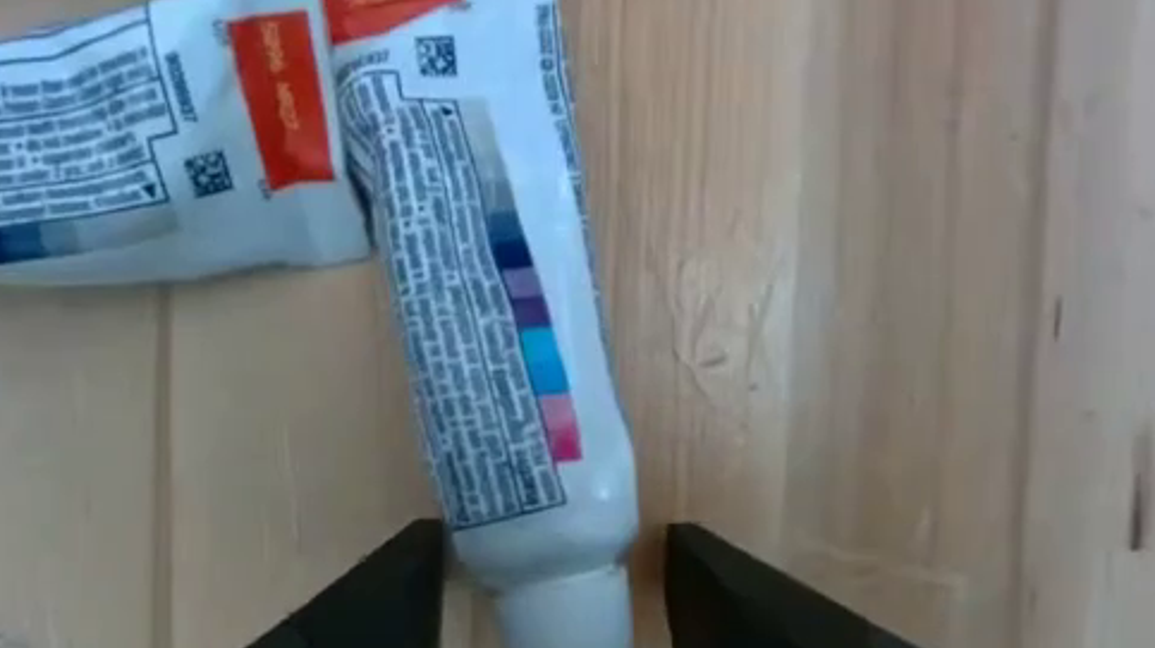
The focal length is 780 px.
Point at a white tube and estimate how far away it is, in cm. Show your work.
Position in the image: (450, 68)
Edge pixels: (412, 379), (603, 347)
Apparent span = sqrt((603 - 412)^2 + (379 - 347)^2) = 194 px
True span: about 2.3 cm
Distance = focal length * true span / apparent span = 780 * 2.3 / 194 = 9.2 cm
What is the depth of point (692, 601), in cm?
9.3
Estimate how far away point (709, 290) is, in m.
0.11
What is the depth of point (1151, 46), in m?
0.10
